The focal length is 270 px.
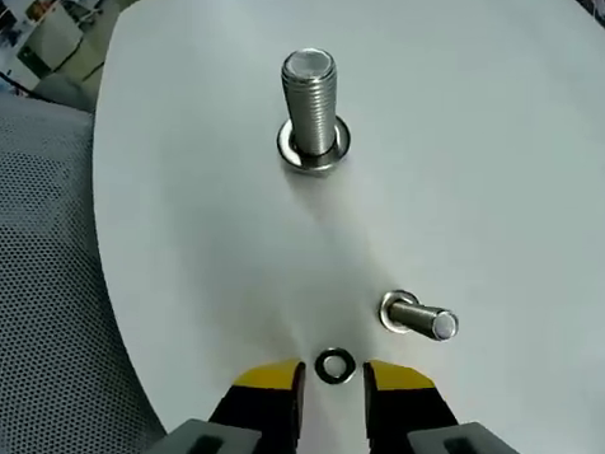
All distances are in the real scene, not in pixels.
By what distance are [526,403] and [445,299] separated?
10.5 centimetres

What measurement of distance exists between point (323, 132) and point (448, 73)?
0.13 m

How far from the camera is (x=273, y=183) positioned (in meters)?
0.14

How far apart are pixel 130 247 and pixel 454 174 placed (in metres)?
0.20

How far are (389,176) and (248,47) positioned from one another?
0.491 ft

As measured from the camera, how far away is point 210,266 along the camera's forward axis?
136 mm

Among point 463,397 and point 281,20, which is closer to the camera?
point 463,397

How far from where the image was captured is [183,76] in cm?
17.4

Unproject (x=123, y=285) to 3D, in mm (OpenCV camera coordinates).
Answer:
(-113, 34, 139)

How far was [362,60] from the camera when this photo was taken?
0.16 metres

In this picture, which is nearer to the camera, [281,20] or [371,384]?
[371,384]

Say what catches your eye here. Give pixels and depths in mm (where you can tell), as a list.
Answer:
- grey mesh chair [10,271]
- small loose washer [334,365]: 119 mm
- small bolt [414,317]
- thick threaded stud [309,99]: 90 mm
- white table [506,131]: 140 mm

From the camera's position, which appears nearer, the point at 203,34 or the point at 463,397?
the point at 463,397

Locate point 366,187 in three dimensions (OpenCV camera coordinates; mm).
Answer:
(34, -21, 138)

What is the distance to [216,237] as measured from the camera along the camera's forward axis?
5.48 inches

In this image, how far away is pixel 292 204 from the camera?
139 millimetres

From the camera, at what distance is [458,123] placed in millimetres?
143

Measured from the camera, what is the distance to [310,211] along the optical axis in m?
0.14
